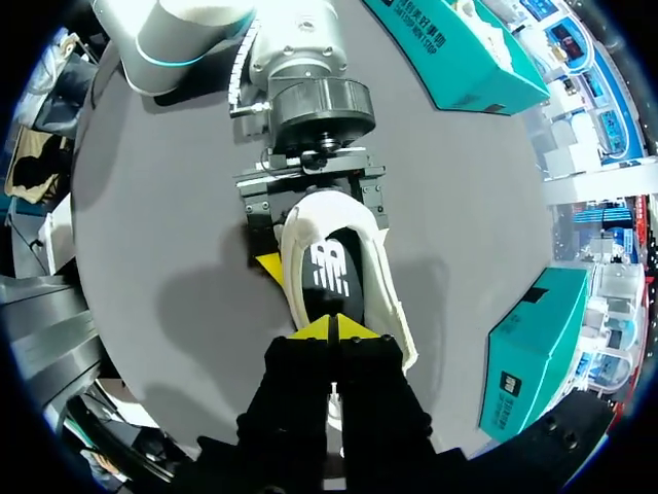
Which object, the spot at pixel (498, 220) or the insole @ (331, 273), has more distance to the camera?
spot at pixel (498, 220)

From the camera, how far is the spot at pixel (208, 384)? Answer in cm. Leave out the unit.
19.7

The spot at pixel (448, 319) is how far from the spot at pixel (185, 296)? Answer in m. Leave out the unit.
0.348

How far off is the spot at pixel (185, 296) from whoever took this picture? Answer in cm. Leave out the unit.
19.8

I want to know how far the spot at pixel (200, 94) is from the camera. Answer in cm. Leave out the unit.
20.0

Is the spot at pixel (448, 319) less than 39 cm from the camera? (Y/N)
Y

